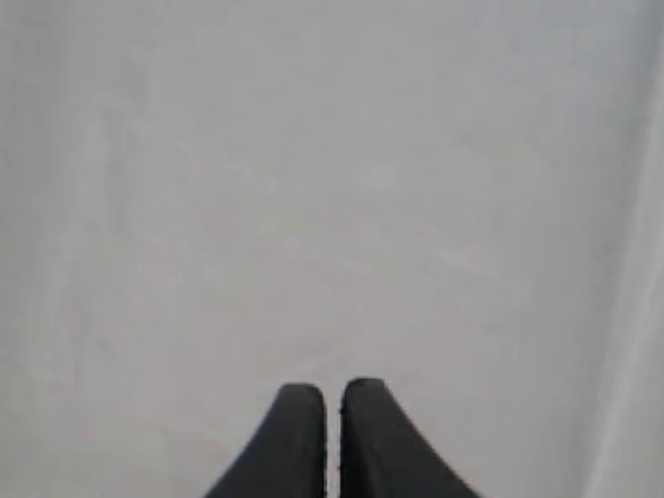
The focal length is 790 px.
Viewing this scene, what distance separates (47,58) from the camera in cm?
72.2

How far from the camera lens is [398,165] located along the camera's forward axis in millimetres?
758

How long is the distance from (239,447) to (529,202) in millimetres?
360

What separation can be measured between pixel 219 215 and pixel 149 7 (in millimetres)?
203

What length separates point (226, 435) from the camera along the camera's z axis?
742 mm

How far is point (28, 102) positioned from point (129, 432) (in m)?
0.317

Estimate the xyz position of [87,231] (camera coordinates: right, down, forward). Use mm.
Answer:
(-225, -16, 726)

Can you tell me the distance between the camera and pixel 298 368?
0.751 meters

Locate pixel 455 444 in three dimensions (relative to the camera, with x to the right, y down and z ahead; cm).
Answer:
(11.8, 18.7, 76.6)

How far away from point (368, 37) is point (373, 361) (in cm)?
30.7

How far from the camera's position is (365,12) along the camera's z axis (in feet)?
2.478

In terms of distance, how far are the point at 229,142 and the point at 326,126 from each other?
3.64 inches

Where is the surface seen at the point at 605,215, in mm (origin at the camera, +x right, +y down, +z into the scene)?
(261, -32, 773)

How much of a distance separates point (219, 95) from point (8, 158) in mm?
200

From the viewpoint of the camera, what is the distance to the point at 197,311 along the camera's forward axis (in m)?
0.739

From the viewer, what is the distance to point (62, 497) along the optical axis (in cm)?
72.1

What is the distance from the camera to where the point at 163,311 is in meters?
0.735

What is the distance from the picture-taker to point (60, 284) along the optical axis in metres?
0.722
